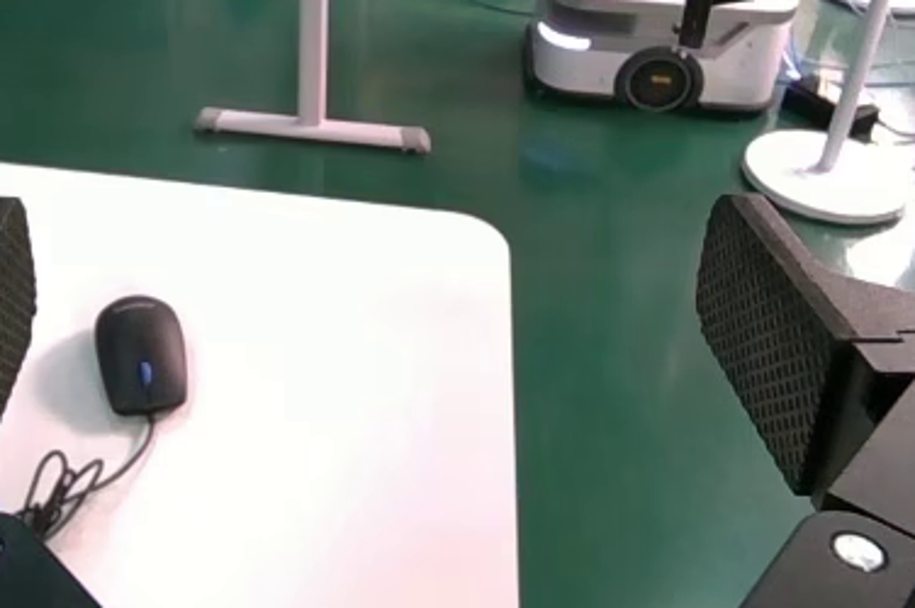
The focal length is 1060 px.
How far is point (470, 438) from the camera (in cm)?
69.4
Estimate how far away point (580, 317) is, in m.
1.834
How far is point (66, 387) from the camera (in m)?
0.714
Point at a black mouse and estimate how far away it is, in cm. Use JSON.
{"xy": [142, 361], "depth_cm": 68.5}
